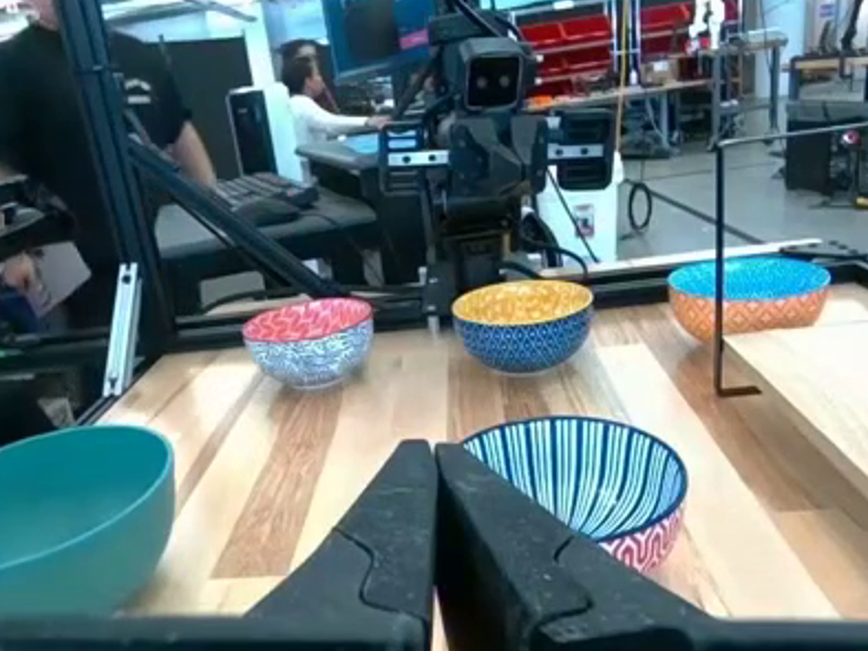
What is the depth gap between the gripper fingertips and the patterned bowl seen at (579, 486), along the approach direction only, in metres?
0.251
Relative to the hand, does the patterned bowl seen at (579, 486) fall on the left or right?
right
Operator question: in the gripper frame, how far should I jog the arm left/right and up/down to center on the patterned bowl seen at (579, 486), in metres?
right 0.106, down 0.153
